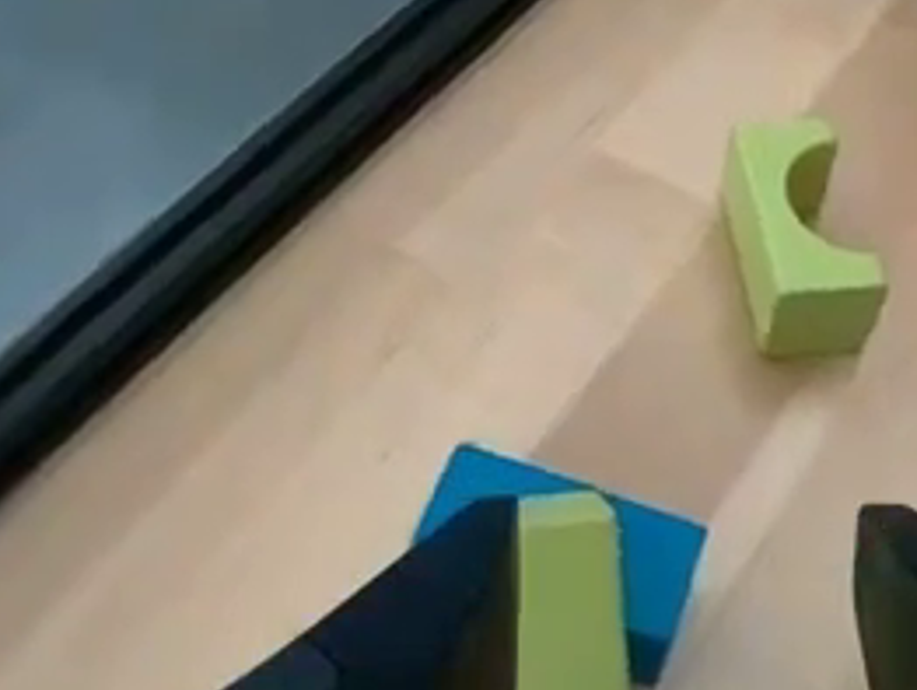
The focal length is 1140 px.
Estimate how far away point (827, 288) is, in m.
0.287
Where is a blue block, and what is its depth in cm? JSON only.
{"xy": [659, 537], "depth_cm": 24.8}
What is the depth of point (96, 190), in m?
1.443
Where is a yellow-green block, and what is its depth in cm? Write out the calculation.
Pixel: (813, 288)
Opposite edges: (775, 125), (831, 353)
Apparent size = sqrt((831 - 775)^2 + (353 - 125)^2) = 235 px
Physical size: about 6.5 cm
Distance from the camera = focal length * physical size / apparent size = 1140 * 6.5 / 235 = 31.5 cm
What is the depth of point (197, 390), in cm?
30.1
